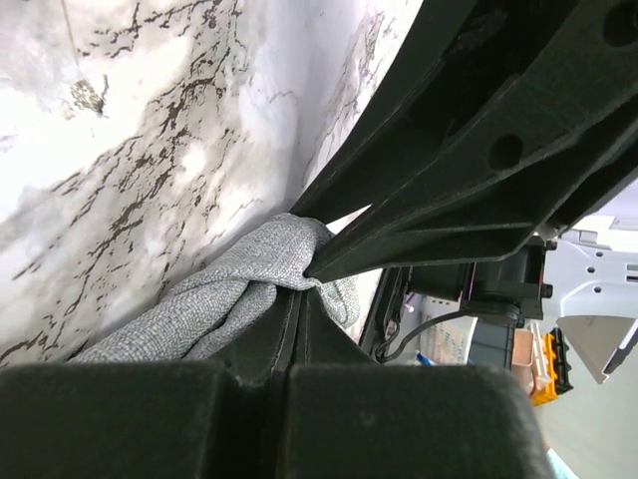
Which one's nearer, point [7, 184] or point [478, 166]?
point [7, 184]

What distance is point [428, 334] from the camera at?
0.840 metres

which is nearer, point [14, 316] or point [137, 228]
point [14, 316]

How far does point [73, 165] lie from the point of view of this shot?
0.070 metres

How far do you reckon point [137, 228] is from point [478, 166]?
0.083 metres

Taking depth into account, what's the distance between point [14, 316] and point [73, 165]?
0.028 metres

